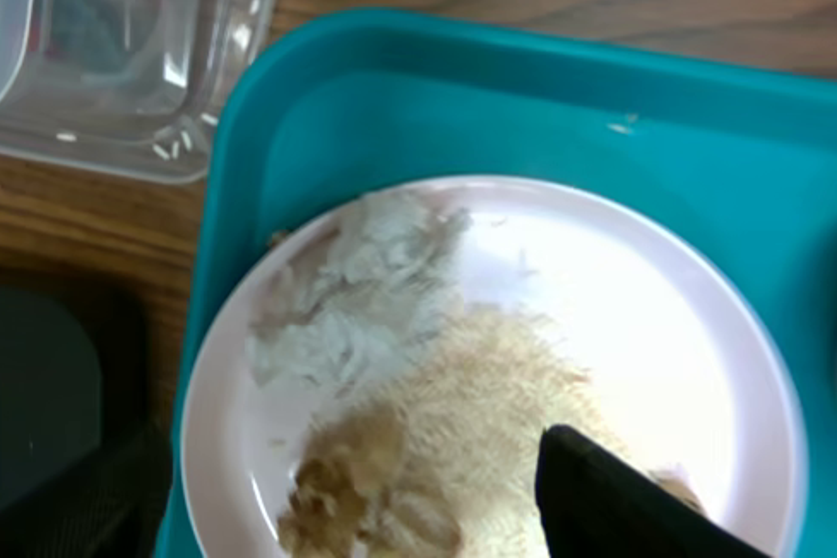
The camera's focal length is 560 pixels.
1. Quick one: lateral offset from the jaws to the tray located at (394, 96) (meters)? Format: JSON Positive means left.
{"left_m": -0.013}
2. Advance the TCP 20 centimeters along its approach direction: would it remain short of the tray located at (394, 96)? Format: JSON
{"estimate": false}
